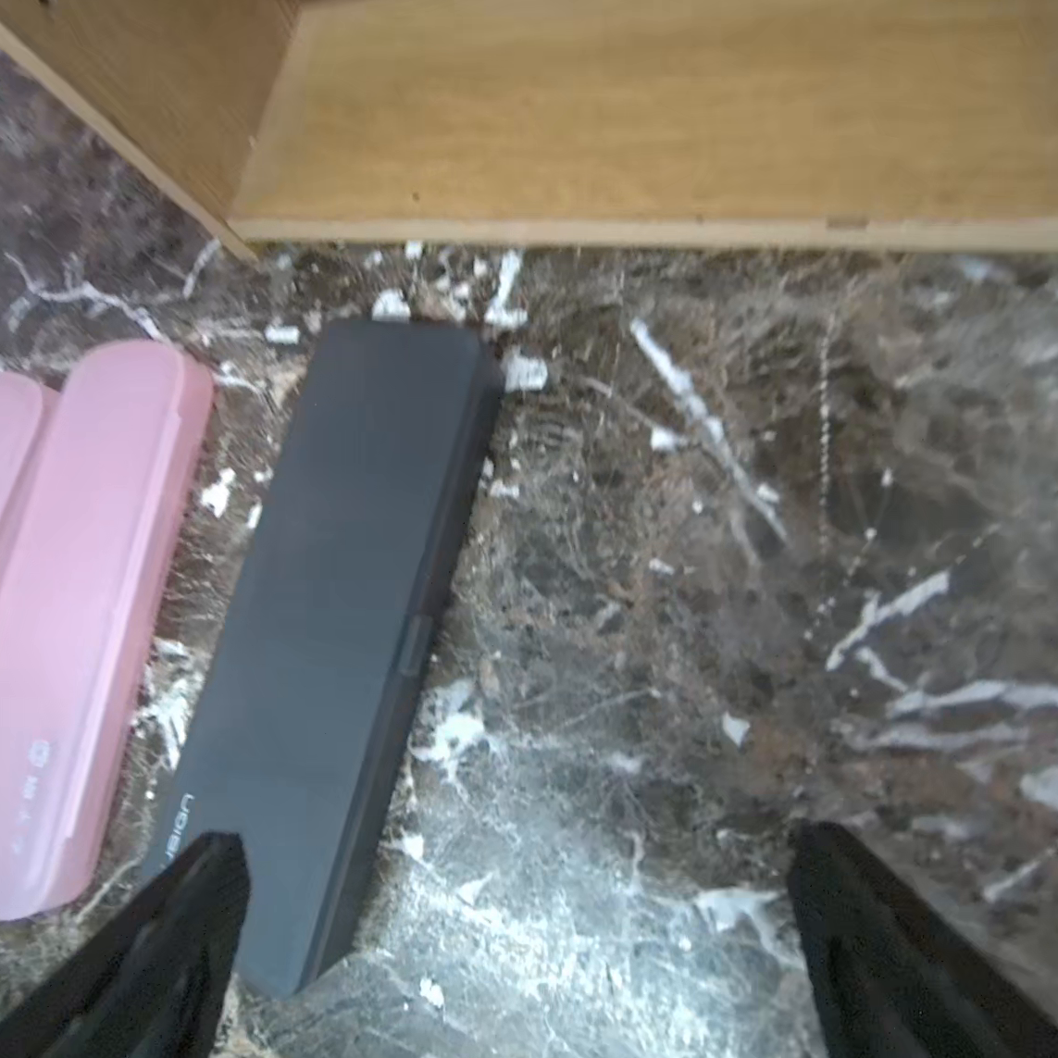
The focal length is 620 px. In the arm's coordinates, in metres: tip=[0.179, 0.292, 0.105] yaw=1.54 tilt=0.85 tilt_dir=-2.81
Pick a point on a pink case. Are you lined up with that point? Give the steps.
Pink case: at (60, 668)
Where the gripper would land, going straight down: (631, 808)
Error right in the image ≈ -0.215 m
Error up in the image ≈ 0.039 m
Image right, in the arm's axes = (cos(yaw), sin(yaw)) = (cos(1.54), sin(1.54)) = (0.031, 1.000)
Image up, in the arm's axes = (-sin(yaw), cos(yaw)) = (-1.000, 0.031)
Move = error right · image right + error up · image up = -0.215 · (0.031, 1.000) + 0.039 · (-1.000, 0.031) = (-0.046, -0.214) m
New position = tip + move = (0.179, 0.292) + (-0.046, -0.214) = (0.133, 0.078) m
Distance to move = √((-0.046)² + (-0.214)²) = 0.219 m
Lined up (within 0.02 m)? 0.219 ≥ 0.02, so no
